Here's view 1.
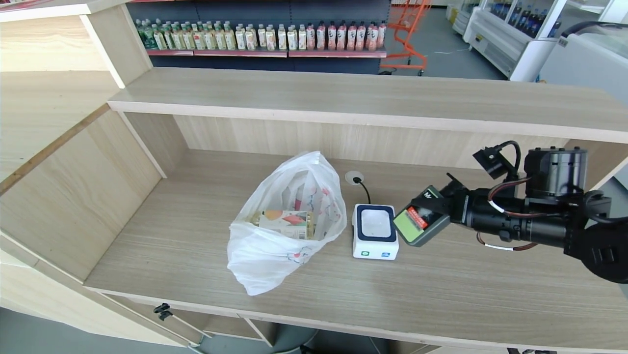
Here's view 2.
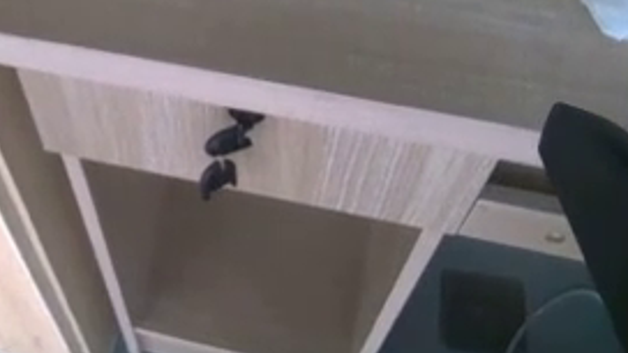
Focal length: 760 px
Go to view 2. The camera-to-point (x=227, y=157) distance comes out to 49 cm.
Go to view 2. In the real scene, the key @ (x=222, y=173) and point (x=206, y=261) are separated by 54 cm, point to point.
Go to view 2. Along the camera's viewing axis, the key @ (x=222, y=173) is 46 cm out.
